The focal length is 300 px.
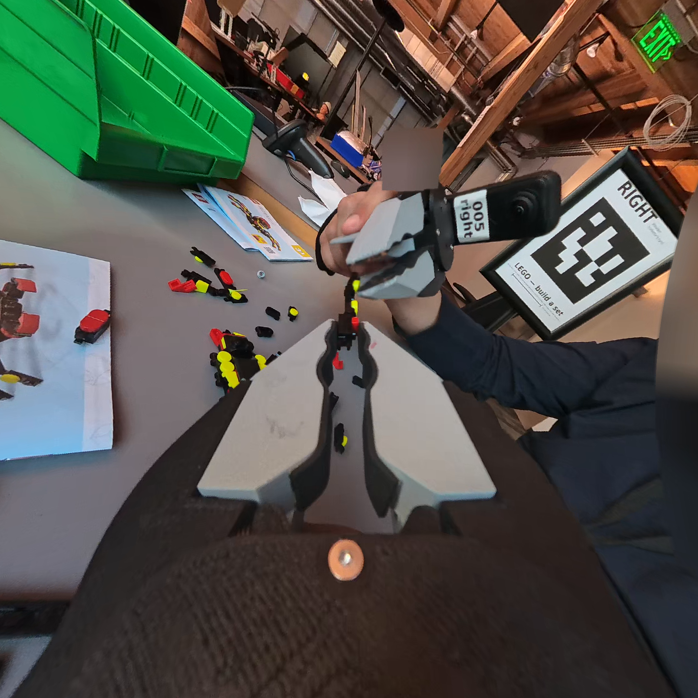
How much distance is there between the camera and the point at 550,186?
212 millimetres

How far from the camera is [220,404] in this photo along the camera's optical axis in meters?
0.09

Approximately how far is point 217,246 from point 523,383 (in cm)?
42.4

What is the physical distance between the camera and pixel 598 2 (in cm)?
252.0

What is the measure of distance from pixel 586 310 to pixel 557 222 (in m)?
0.56

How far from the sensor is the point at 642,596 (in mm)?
250

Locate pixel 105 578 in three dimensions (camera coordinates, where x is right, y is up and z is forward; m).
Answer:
(-0.042, -0.039, 0.051)

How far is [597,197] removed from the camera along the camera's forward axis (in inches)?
22.68

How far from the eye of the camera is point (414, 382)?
3.71 inches

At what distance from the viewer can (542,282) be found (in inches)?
25.89

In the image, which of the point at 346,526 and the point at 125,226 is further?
the point at 125,226

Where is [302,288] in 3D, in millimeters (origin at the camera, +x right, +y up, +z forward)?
(-57, 74, 361)

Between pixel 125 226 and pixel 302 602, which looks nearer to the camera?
pixel 302 602

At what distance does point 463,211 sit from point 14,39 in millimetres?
341

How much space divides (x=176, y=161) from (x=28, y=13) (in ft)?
0.37

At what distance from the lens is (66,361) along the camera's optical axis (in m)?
0.14

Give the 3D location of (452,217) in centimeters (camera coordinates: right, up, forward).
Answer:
(9.4, 12.0, 27.2)

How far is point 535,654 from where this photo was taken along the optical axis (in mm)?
40

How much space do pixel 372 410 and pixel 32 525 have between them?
0.409 feet

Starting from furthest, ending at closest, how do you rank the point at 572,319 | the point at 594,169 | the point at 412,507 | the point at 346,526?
the point at 594,169 > the point at 572,319 > the point at 346,526 > the point at 412,507

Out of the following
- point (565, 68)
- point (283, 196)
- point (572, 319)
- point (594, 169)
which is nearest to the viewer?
point (283, 196)

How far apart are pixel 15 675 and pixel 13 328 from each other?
0.428 ft

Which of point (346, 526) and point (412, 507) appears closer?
point (412, 507)
